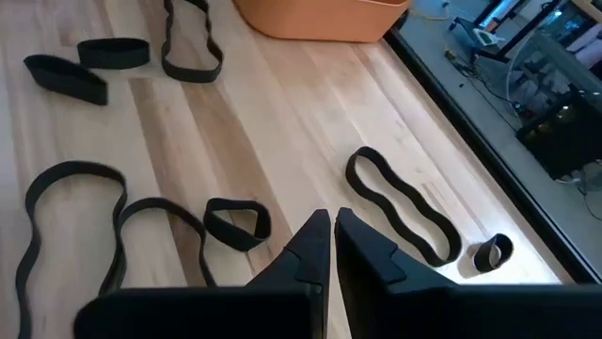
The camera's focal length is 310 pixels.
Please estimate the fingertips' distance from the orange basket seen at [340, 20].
15 inches

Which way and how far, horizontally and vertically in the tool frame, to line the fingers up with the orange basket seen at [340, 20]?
right: 1 inch, up: 4 inches

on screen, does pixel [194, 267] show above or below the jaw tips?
below

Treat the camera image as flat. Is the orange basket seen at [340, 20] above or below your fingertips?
above

